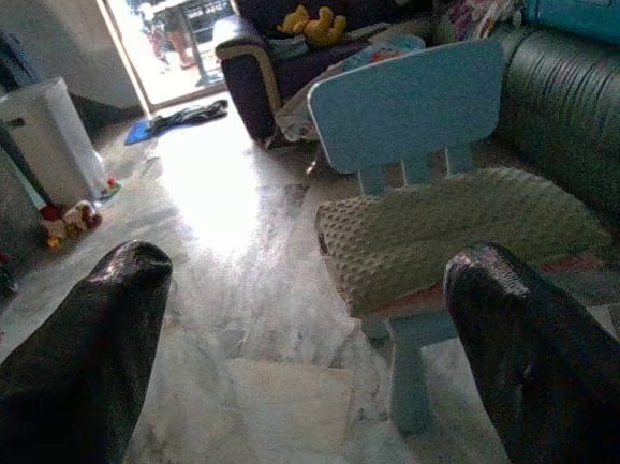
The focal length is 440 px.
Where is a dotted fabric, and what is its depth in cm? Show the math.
Pixel: (387, 245)
Opposite edges: (327, 264), (571, 197)
Size in the image = √((571 − 327)² + (264 − 197)²) = 253 px
Physical size ≈ 42.2 cm
Depth = focal length × physical size / size in the image = 440 × 42.2 / 253 = 73.4 cm
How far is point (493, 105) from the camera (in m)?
0.832
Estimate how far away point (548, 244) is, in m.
0.680
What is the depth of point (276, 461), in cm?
91.6
